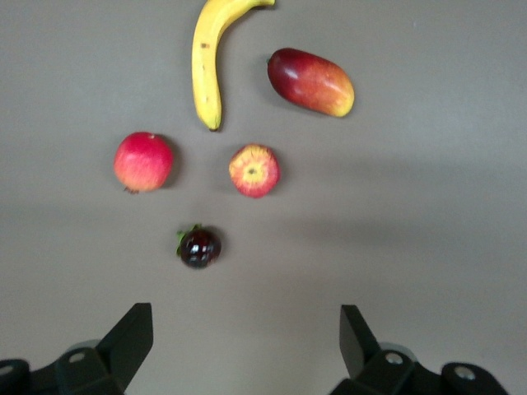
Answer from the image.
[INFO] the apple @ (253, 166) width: 6.4 cm
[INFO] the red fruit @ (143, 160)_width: 7.2 cm
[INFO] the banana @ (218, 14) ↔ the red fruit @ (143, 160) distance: 20.6 cm
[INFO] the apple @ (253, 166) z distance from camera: 40.6 cm
